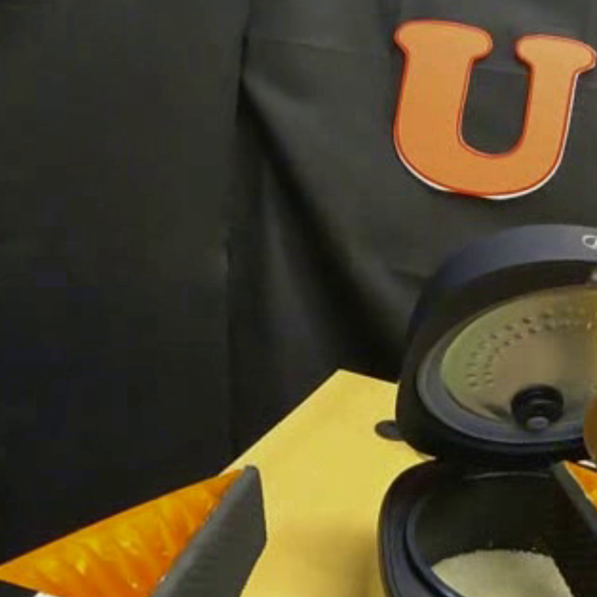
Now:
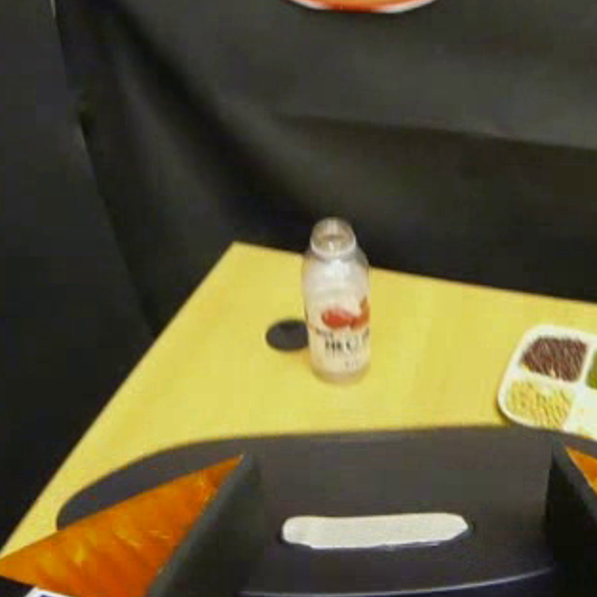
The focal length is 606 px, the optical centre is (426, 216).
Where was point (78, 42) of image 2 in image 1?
[237, 180]
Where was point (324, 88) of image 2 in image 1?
[435, 249]
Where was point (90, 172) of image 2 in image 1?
[216, 288]
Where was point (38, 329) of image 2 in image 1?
[133, 412]
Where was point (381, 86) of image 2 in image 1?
[479, 252]
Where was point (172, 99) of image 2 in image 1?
[306, 242]
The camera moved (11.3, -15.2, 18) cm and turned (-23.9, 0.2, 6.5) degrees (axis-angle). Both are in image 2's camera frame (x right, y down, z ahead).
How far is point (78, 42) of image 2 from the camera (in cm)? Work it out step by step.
Same point in image 1: (237, 180)
Lens distortion: too large to triangulate
Depth by eye: about 66.0 cm
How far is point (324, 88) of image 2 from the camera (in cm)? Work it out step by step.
Same point in image 1: (435, 249)
Lens distortion: too large to triangulate
Depth by eye: about 68.3 cm
